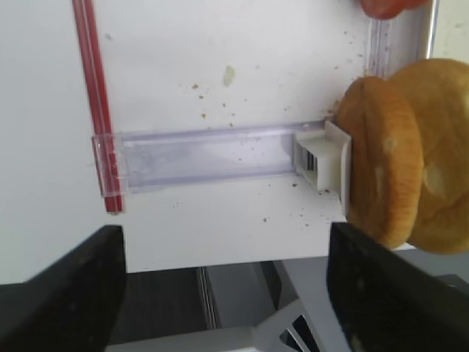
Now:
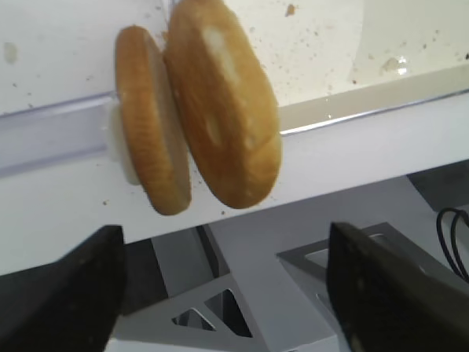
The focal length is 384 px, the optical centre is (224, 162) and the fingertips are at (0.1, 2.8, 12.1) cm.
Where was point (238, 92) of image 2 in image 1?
out of view
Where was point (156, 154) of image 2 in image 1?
[414, 199]
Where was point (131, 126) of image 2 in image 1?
[401, 171]
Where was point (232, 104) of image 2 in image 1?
out of view
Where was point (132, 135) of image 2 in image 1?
[400, 180]
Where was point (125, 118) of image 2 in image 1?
[395, 162]
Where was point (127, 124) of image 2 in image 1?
[398, 169]
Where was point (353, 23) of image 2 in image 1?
out of view
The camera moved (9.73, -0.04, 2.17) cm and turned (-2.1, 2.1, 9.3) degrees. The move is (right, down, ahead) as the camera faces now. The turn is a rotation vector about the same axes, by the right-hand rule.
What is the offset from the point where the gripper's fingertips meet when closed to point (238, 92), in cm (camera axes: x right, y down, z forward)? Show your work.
Same point in image 1: out of view, so can't triangulate
Depth by eye ≈ 13.5 cm
Right of the camera = (x - centre x) * depth / focal length = (238 - 224) * 13.5 / 384 = 0.5 cm
Down from the camera = (y - centre y) * depth / focal length = (92 - 162) * 13.5 / 384 = -2.5 cm
Offset = (right, down, depth) - fingertips = (0.5, -2.5, 13.5) - (0.1, 2.8, 12.1) = (0.4, -5.3, 1.4) cm
Between the fingers? no
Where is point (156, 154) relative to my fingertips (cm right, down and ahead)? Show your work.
Same point in image 1: (414, 199)
Lens distortion: small
Without the rotation = (414, 199) rotated by (2.1, -2.1, -9.3) degrees = (399, 155)
Disparity in x = 399 - 156 = 243 px
Pixels from centre = 399 - 224 = 175 px
Depth = (focal length * move right - pixels from centre * move ahead) / disparity = (384 * 9.73 - 175 * 2.17) / 243 = (3736.32 - 379.75) / 243 = 3356.57 / 243 = 13.8 cm
Right of the camera = (x - centre x) * depth / focal length = (156 - 224) * 13.8 / 384 = -2.4 cm
Down from the camera = (y - centre y) * depth / focal length = (154 - 162) * 13.8 / 384 = -0.3 cm
Offset = (right, down, depth) - fingertips = (-2.4, -0.3, 13.8) - (0.1, 2.8, 12.1) = (-2.5, -3.1, 1.7) cm
Between the fingers? no
